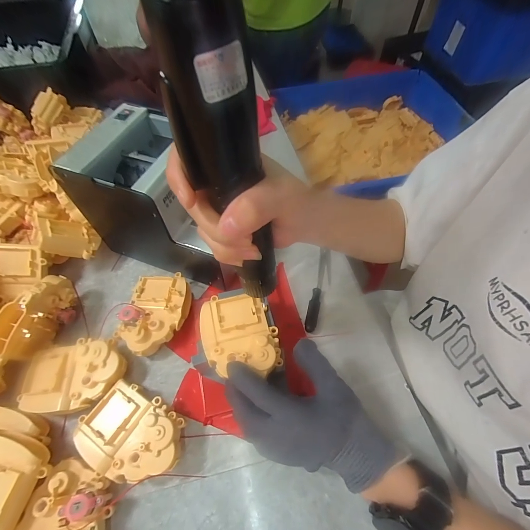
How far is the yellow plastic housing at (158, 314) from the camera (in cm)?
33.7
